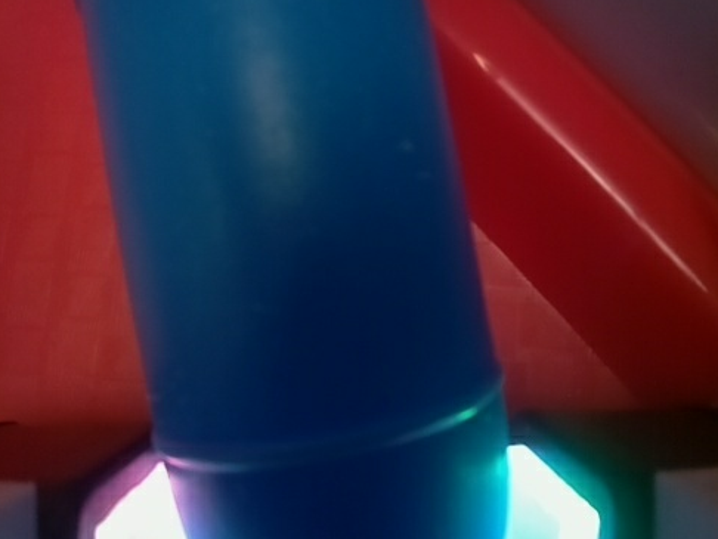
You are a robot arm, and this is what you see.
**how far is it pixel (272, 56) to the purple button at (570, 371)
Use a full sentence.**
I don't see a purple button.

